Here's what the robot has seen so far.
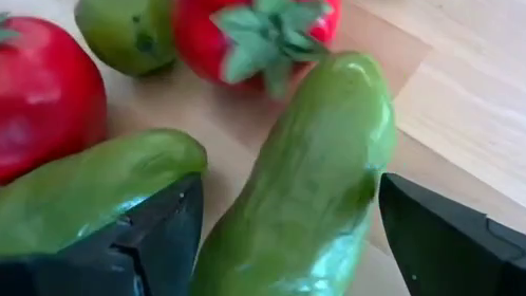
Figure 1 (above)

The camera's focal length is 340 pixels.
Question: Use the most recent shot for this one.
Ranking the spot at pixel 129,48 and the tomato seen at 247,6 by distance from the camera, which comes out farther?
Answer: The spot at pixel 129,48.

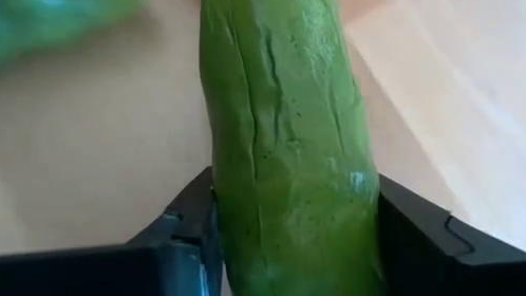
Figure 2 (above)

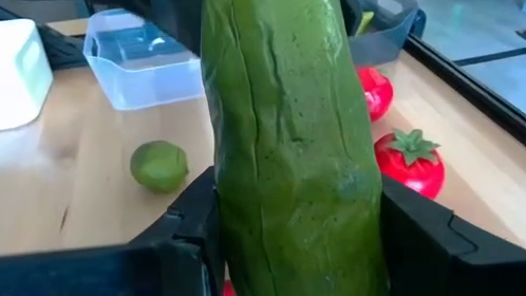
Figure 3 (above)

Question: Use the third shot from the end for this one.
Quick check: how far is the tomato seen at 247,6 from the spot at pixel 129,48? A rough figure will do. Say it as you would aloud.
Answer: Sixty-two millimetres.

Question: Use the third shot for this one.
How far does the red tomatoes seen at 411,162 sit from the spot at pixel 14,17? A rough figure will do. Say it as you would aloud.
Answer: Five hundred twenty-three millimetres.

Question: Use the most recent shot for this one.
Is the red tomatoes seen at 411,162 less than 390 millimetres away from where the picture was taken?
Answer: Yes.

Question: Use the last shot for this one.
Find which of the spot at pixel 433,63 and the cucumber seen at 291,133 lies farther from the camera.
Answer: The spot at pixel 433,63.

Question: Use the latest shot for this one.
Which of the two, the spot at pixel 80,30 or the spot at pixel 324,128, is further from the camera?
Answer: The spot at pixel 80,30.

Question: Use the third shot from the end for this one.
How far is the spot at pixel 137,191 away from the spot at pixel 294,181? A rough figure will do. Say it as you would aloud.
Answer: Fifty-four millimetres.

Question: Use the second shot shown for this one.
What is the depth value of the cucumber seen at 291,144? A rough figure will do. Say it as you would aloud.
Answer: Seventy-seven millimetres.

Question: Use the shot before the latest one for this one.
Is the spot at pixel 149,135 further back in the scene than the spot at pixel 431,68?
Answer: No.

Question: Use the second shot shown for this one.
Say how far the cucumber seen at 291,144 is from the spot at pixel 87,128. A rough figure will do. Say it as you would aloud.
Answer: Eighty-six millimetres.

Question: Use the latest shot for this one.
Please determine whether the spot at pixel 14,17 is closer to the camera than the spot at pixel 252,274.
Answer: No.

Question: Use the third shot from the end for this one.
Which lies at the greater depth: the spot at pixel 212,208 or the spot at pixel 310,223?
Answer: The spot at pixel 212,208.

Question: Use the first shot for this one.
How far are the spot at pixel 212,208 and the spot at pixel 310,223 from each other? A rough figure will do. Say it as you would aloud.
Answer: Fifty-five millimetres.

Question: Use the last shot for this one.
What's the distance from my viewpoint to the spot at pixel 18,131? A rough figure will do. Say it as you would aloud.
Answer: Four hundred twelve millimetres.

